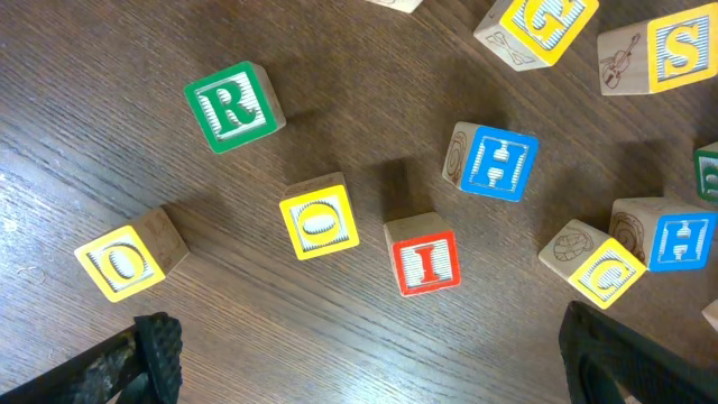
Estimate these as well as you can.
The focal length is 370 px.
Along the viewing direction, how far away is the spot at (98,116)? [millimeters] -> 177 mm
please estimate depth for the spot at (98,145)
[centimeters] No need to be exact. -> 18 cm
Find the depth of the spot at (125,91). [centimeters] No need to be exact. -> 18 cm
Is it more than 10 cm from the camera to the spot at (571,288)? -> Yep
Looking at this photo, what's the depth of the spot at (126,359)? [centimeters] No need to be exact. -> 7 cm
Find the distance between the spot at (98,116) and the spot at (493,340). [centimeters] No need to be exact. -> 25 cm
